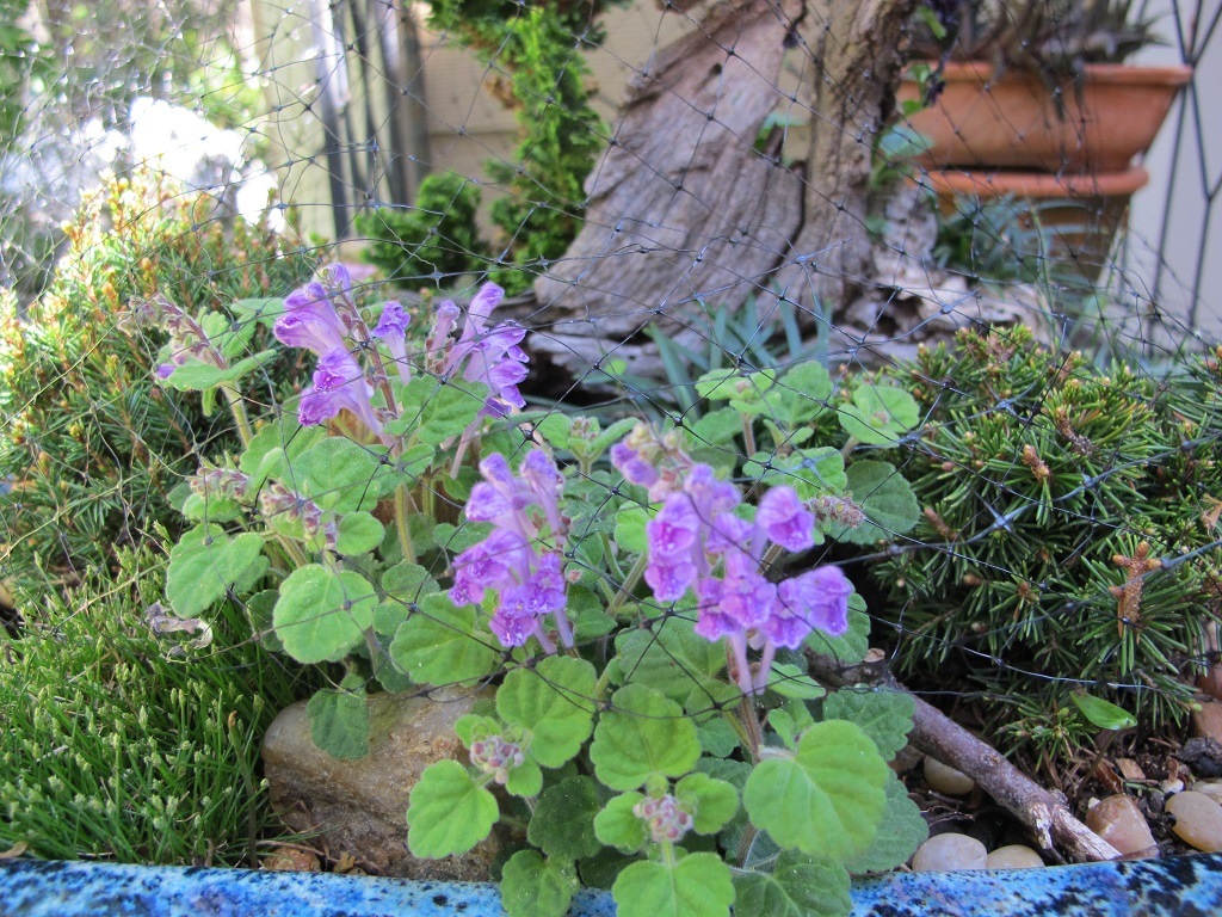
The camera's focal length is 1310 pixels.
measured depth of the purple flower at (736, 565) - 24 centimeters
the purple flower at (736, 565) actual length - 5 centimeters
